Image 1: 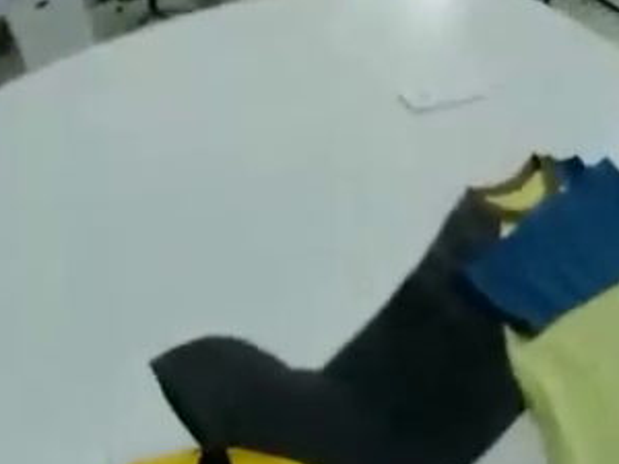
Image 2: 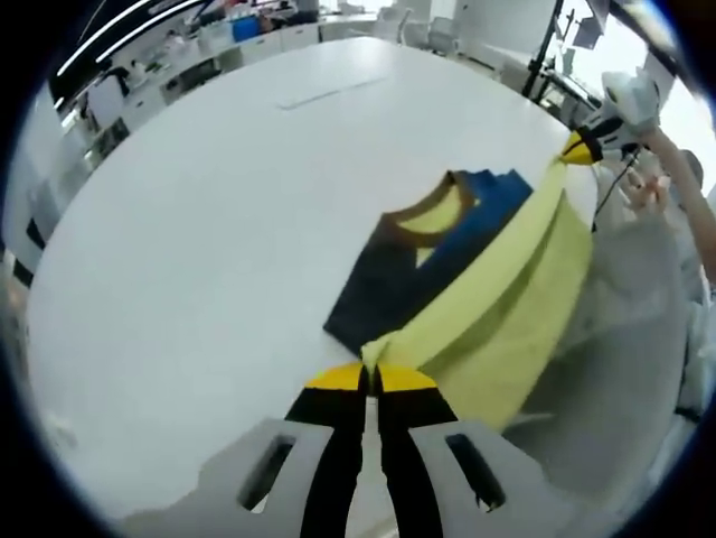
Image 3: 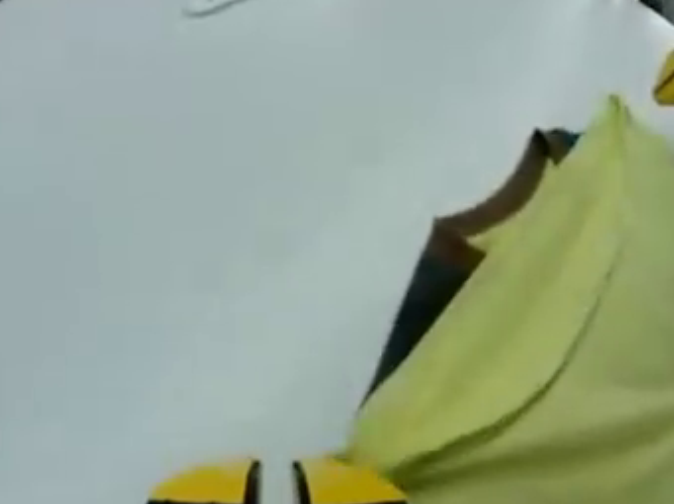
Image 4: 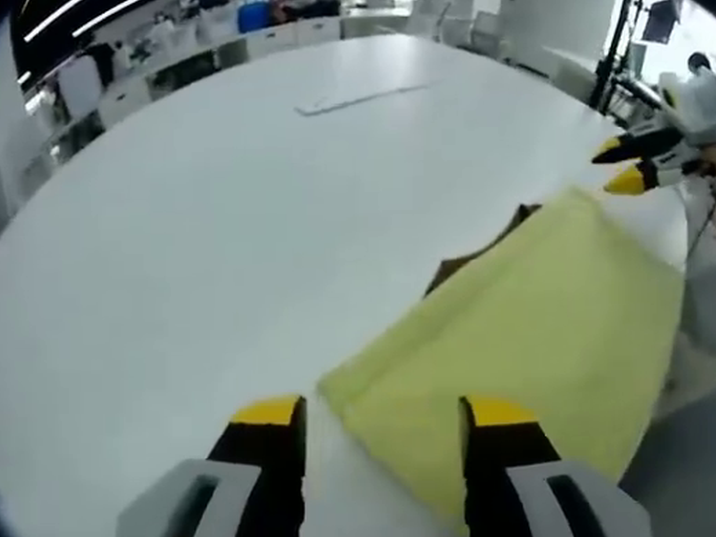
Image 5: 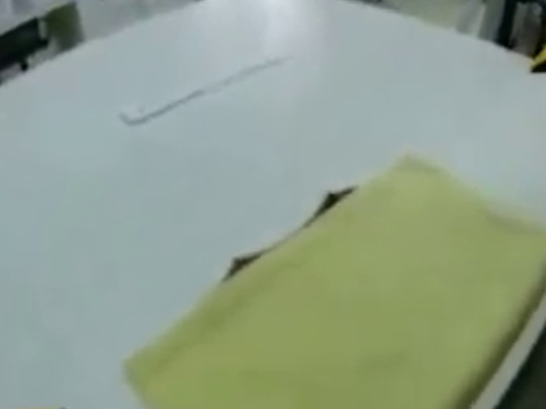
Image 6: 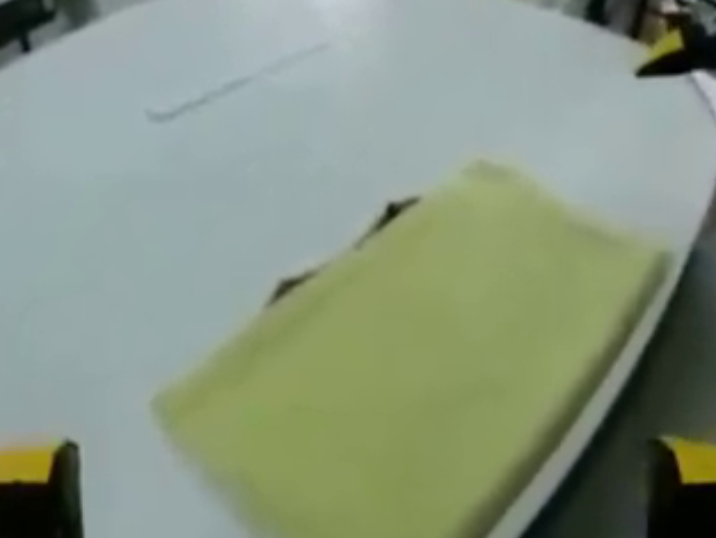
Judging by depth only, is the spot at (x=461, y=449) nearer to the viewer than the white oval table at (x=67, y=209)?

yes

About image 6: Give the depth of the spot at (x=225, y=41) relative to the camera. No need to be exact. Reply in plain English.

Roughly 0.71 m from the viewpoint.

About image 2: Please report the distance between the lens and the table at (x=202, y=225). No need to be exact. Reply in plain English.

About 0.25 m from the camera.

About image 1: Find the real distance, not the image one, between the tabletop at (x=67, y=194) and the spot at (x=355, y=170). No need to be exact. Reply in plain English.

It comes to 0.34 m.

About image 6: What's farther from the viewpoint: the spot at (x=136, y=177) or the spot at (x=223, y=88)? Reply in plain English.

The spot at (x=223, y=88) is further away.

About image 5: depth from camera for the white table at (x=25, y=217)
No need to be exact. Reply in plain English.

Somewhere near 0.44 m.

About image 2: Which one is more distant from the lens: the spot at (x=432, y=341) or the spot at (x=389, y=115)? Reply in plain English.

My answer is the spot at (x=389, y=115).

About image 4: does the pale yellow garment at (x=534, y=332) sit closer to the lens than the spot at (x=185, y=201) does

yes

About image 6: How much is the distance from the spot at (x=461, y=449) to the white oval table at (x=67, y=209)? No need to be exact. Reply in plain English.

0.44 m

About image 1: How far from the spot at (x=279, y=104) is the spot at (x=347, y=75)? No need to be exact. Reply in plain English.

I'd say 0.13 m.

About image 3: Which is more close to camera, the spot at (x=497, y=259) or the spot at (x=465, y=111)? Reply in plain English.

Going with the spot at (x=497, y=259).

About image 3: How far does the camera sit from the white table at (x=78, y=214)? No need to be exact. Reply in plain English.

I'd say 0.23 m.

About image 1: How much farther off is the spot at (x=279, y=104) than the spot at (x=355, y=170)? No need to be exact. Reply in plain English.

Depth difference is 0.10 m.

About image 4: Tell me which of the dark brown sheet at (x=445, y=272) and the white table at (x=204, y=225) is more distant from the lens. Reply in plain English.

I'd go with the white table.

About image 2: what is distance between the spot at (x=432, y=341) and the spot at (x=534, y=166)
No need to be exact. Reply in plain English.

About 0.40 m.

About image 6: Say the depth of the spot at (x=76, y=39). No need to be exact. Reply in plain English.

I'd say 0.83 m.

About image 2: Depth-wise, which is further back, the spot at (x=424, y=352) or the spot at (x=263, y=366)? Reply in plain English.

I'd go with the spot at (x=263, y=366).

